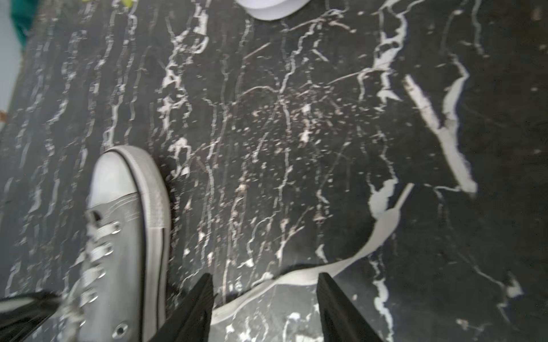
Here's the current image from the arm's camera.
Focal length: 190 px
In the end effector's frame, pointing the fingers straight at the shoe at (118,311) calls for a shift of 0.12 m to the left and 0.07 m down.
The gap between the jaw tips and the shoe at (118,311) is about 0.14 m.
